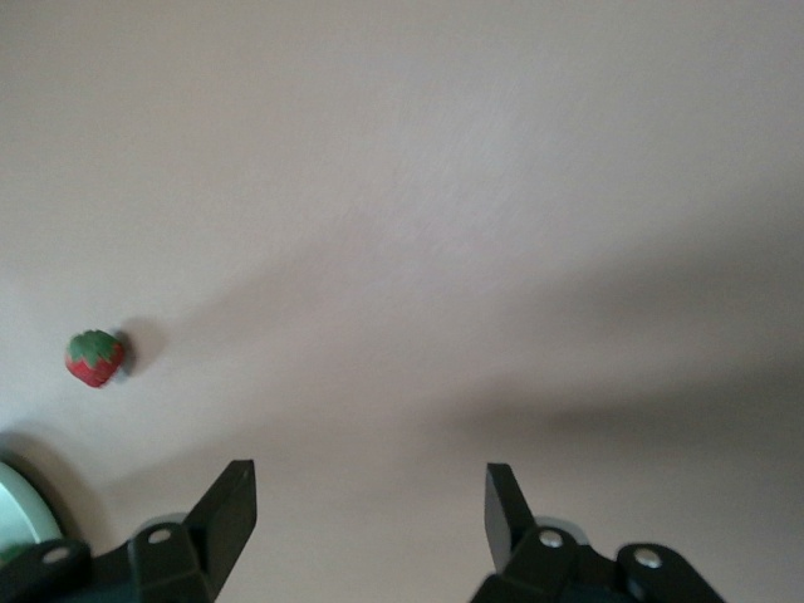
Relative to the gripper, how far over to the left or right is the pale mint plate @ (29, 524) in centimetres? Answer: 28.6 left
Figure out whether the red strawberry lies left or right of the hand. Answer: left
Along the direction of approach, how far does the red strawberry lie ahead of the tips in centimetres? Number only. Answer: 17.0
